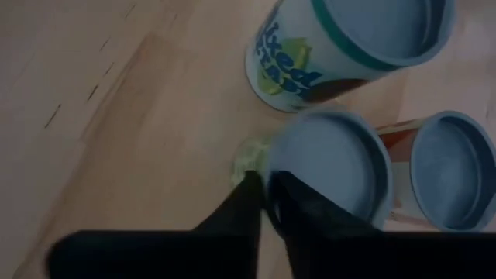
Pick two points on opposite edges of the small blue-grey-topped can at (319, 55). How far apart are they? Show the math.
Actual size ~ 9.0 cm
Edge pixels: (246, 55), (433, 55)
Size in pixels = 433 - 246 = 187 px
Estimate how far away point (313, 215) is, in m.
0.067
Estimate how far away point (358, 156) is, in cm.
11.8
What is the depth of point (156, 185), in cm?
13.2
